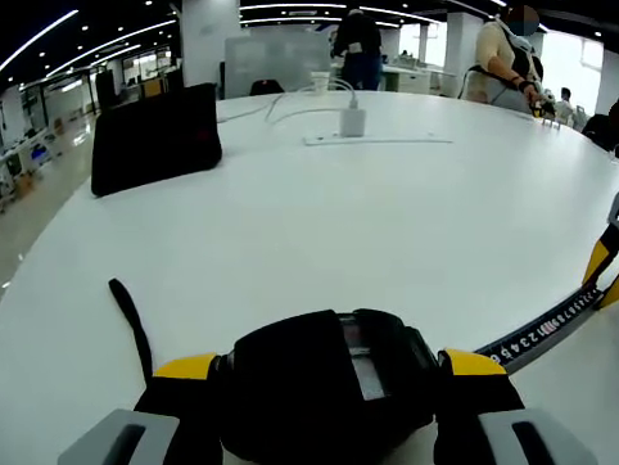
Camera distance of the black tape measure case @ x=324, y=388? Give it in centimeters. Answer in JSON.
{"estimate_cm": 7.1}
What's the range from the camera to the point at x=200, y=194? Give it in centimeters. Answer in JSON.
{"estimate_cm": 33.0}
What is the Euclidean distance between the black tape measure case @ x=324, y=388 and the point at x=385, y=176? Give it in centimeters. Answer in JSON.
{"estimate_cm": 32.0}
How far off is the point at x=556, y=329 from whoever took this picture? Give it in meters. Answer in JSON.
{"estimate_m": 0.138}
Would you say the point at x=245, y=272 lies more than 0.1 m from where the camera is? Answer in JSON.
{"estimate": true}
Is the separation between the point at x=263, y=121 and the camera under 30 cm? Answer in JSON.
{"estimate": false}
